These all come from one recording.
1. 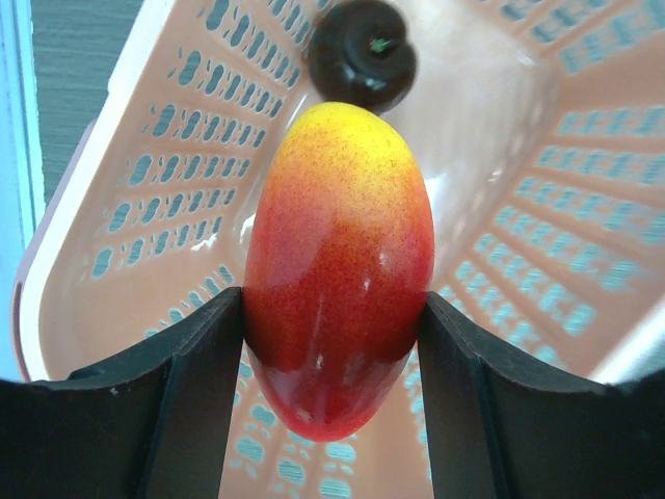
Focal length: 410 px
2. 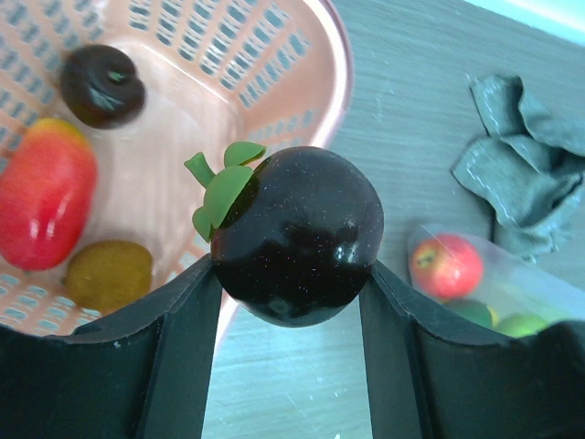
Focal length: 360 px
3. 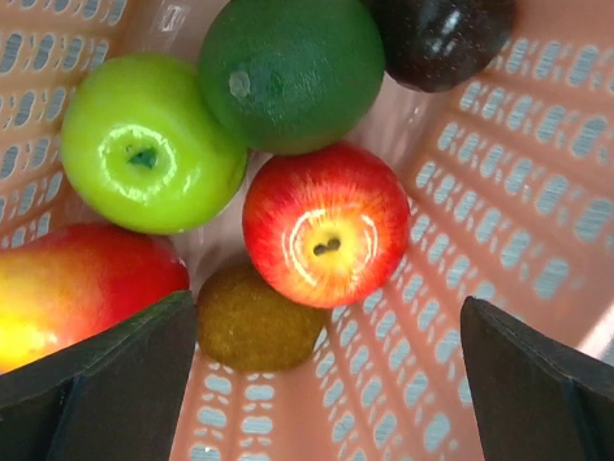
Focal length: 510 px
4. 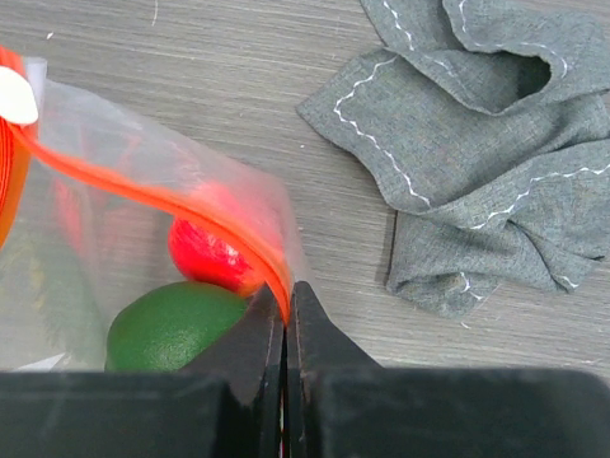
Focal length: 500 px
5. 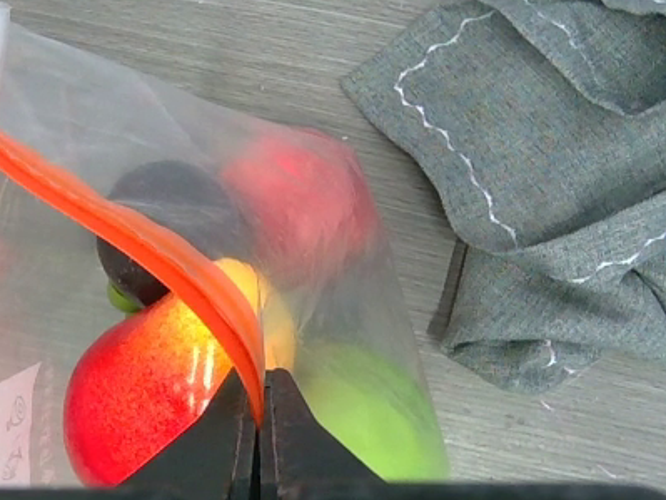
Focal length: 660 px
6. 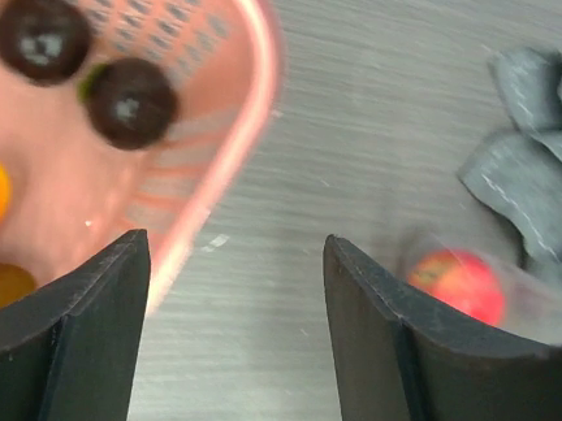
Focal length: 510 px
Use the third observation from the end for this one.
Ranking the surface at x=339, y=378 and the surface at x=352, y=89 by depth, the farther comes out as the surface at x=352, y=89.
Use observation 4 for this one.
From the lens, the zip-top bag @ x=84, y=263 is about 36 centimetres away.
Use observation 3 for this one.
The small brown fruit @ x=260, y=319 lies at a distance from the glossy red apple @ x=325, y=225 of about 7 centimetres.
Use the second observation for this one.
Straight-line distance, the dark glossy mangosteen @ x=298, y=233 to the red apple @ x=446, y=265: 36 centimetres.
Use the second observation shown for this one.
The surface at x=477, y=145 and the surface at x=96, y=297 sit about 51 centimetres from each other.
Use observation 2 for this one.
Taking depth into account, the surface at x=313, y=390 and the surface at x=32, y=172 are 36 centimetres apart.
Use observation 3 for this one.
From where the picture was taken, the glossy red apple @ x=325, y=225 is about 22 centimetres away.
